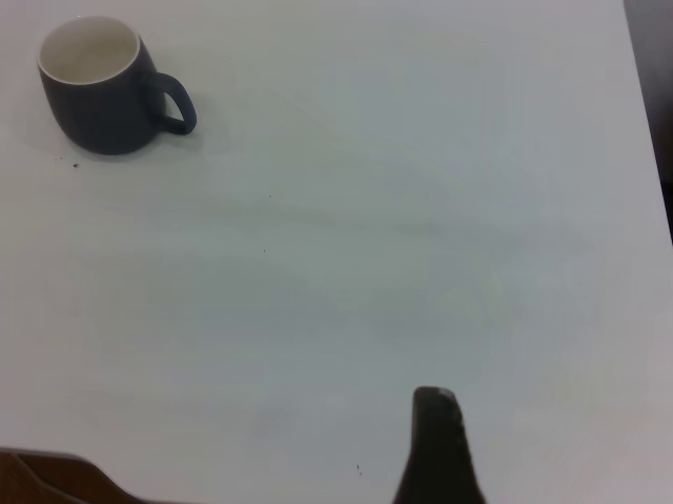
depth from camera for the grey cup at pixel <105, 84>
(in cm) 50.5 cm
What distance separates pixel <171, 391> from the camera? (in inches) 18.7 in
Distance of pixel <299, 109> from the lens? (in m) 0.608 m
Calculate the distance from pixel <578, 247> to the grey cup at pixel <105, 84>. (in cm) 40.7 cm
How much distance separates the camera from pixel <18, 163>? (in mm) 570 mm
